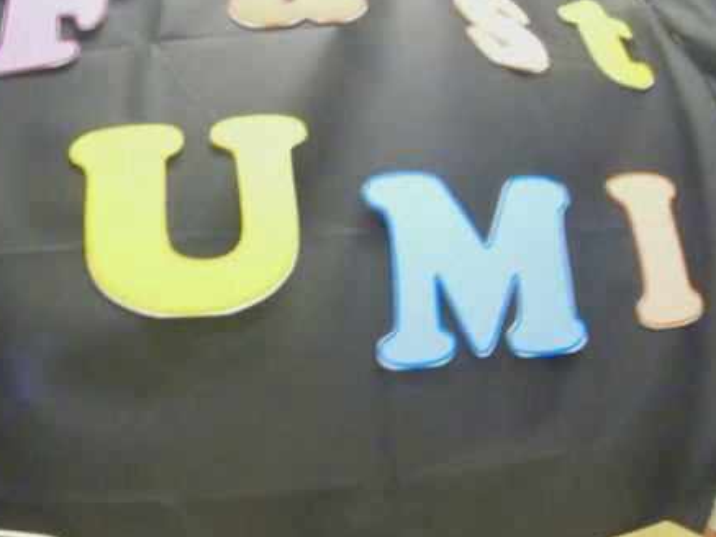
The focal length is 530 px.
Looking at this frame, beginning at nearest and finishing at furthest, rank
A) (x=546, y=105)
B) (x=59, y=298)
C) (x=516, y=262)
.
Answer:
(x=59, y=298), (x=516, y=262), (x=546, y=105)

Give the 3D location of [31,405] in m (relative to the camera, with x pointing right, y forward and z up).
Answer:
(-0.451, 0.607, -0.219)

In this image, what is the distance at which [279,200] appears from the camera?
75.2 centimetres

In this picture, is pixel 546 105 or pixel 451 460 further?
pixel 546 105

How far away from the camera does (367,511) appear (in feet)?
2.32

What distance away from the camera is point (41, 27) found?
0.76 metres

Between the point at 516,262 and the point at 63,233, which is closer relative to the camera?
the point at 63,233

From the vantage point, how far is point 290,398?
0.71m

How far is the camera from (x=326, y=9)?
89.1 cm

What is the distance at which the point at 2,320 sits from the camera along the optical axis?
24.32 inches

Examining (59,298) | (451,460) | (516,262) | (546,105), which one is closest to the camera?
(59,298)

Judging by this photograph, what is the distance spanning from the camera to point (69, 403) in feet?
2.05

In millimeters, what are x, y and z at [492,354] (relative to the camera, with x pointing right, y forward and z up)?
(218, 802, -142)

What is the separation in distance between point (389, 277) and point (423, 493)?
14.58 inches

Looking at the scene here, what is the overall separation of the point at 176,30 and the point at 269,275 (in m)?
0.53

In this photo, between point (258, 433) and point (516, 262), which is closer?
point (258, 433)

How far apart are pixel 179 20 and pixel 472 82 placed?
537 mm

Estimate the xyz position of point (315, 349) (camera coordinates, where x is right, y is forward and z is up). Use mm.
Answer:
(-58, 733, -129)

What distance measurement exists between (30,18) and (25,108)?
0.876 ft

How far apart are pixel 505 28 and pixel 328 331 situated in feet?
2.68

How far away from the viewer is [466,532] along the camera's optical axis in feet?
2.42

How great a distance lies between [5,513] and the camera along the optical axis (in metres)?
0.56

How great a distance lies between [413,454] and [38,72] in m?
0.94
